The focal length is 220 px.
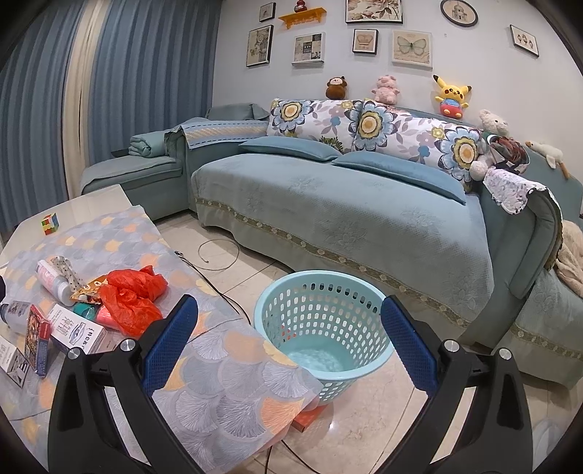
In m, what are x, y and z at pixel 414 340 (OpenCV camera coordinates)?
(0.048, 0.040, 0.071)

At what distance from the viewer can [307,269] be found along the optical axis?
0.91m

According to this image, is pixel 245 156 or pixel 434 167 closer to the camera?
pixel 434 167

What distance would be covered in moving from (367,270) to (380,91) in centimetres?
116.2

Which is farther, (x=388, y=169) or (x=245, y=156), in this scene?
(x=245, y=156)

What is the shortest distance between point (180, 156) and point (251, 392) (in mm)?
1497

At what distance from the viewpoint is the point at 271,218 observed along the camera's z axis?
3.078ft

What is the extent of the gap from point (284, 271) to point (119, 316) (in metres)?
0.86

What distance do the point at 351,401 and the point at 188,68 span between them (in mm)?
3055

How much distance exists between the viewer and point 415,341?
0.07 meters

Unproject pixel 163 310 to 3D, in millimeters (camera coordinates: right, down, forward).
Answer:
(-186, 107, 275)

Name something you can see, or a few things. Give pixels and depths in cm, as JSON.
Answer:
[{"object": "bag", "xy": [131, 295], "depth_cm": 22.2}, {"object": "light blue basket", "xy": [324, 321], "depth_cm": 54.7}, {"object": "blue sofa", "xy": [346, 219], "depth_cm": 72.7}]

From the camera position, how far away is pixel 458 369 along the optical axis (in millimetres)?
49

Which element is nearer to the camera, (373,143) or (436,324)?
(436,324)

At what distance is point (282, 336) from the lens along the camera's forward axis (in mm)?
523

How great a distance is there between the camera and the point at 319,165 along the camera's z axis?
3.422ft

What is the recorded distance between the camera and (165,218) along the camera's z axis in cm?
145.1

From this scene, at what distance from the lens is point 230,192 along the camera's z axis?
1.06 metres
